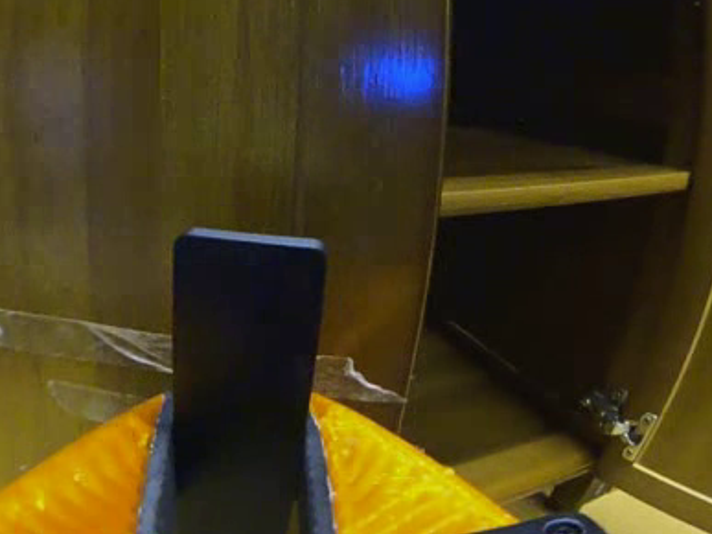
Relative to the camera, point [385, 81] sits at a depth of 13.3 cm.
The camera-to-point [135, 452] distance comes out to 11.9 cm.
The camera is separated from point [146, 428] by 13.1 cm.
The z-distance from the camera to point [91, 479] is 10.4 cm.
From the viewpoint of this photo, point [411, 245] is 15.0 cm away.
